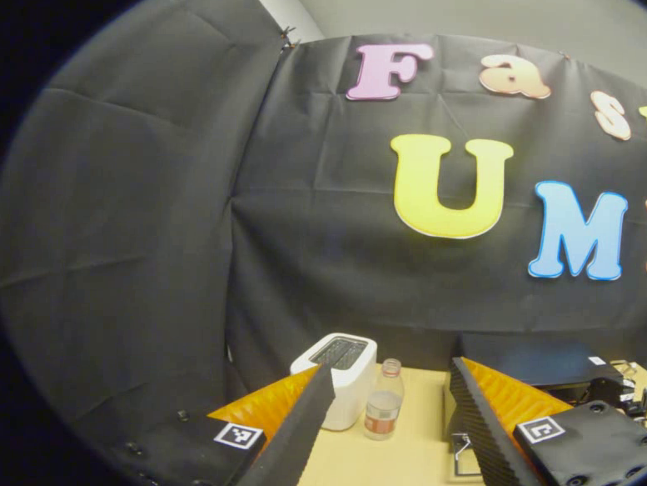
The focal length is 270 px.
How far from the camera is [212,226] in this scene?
78.8 centimetres

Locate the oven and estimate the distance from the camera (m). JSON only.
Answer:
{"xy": [533, 359], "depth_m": 0.363}

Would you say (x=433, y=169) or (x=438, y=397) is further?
(x=433, y=169)

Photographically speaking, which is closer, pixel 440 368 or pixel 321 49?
pixel 440 368

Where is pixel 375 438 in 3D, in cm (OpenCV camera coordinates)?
(7.5, 45.0, 39.4)

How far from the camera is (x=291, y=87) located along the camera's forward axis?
2.861ft

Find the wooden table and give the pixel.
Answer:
(383, 477)

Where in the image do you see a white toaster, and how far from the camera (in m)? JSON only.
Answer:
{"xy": [341, 375], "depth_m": 0.451}

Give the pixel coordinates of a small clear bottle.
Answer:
(383, 404)

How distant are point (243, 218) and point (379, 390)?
2.334 feet

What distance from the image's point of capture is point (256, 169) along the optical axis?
2.893 feet

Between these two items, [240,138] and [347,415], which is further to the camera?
[240,138]

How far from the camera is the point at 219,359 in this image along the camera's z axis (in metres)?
0.805

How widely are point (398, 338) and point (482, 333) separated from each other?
0.841 feet

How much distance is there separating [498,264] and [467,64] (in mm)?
806

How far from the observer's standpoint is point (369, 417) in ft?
1.313

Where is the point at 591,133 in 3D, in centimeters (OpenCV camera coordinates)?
(84.1, -43.5, 45.7)

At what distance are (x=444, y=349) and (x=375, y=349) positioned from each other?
274mm

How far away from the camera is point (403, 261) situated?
72.2 centimetres

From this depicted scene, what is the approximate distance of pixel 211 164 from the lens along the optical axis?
75.2cm

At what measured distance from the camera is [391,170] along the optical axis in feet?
2.418
